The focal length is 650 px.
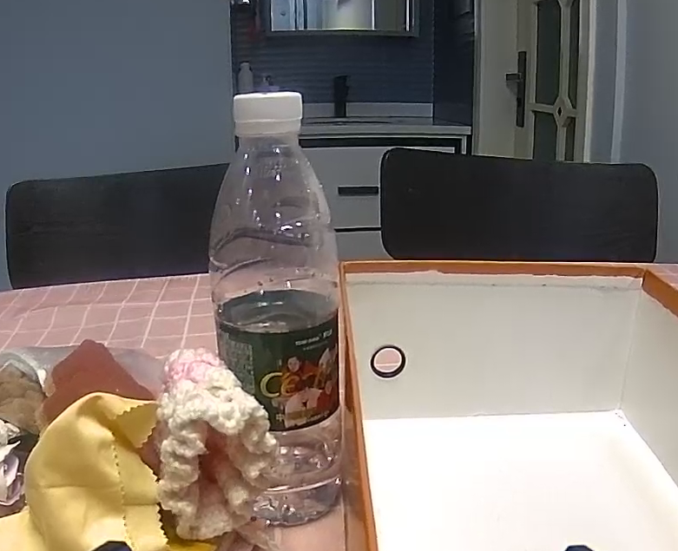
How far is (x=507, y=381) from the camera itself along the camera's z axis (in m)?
0.441

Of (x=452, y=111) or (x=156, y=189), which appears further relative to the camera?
(x=452, y=111)

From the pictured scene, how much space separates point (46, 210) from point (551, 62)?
1.537 metres

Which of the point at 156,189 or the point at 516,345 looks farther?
the point at 156,189

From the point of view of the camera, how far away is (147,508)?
29.5cm

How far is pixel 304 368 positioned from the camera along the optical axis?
315mm

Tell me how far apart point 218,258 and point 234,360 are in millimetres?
51

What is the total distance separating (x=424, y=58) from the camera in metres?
2.626

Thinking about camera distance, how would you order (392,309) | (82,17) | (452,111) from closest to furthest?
(392,309)
(82,17)
(452,111)

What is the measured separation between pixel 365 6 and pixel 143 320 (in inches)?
87.54

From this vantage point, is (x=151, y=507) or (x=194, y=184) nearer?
(x=151, y=507)

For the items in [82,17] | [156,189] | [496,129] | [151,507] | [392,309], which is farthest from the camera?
[496,129]

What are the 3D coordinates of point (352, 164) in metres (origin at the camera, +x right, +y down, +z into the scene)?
(0.043, -0.378, 2.190)

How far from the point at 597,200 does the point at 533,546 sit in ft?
2.262

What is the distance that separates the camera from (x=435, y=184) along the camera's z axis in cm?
91.2

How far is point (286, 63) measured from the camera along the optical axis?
8.351 feet

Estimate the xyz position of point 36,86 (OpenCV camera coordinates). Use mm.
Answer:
(-971, -652, 1907)

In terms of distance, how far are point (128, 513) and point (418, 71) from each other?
258.3 centimetres

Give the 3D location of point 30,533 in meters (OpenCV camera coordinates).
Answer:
(-0.163, 0.128, 0.293)

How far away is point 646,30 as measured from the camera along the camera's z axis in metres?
1.150

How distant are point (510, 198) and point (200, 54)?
54.44 inches

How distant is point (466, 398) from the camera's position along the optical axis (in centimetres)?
44.4

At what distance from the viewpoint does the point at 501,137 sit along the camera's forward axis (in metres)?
2.132
